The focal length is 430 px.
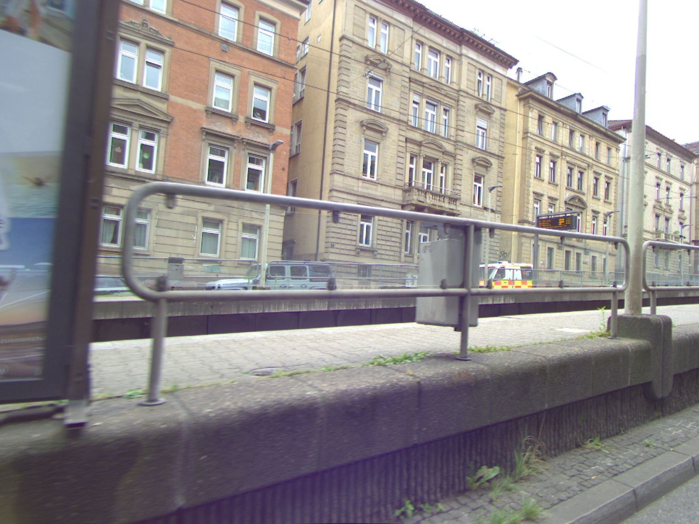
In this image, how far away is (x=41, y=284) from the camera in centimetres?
151

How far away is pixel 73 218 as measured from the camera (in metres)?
1.57

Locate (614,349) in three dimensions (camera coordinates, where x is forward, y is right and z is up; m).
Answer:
(3.47, 2.16, -0.69)

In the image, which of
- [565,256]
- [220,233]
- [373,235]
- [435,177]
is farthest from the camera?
[565,256]

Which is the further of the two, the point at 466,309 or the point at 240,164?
the point at 240,164

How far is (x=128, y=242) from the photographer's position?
1.77 metres

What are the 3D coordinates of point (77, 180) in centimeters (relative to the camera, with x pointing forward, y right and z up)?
(164, -103, 29)

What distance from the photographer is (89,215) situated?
1578 millimetres

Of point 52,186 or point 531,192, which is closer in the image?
point 52,186

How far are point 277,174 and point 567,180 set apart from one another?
27.6m

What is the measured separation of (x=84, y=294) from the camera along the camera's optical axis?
1608 millimetres

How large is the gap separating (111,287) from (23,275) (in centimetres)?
28

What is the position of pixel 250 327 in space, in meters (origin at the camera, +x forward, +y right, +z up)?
(10.87, -2.48, -1.59)

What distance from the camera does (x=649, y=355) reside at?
3876 mm

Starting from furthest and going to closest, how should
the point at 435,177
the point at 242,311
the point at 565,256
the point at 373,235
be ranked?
1. the point at 565,256
2. the point at 435,177
3. the point at 373,235
4. the point at 242,311

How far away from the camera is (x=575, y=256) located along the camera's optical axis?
37851 mm

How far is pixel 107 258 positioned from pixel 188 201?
63.5 feet

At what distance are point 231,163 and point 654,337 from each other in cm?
1965

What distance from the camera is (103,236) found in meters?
1.70

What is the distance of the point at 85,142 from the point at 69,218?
28 centimetres

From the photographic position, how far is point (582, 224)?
126 feet

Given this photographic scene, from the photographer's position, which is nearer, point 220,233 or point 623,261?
point 623,261

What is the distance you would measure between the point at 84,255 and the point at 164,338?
29.0 ft
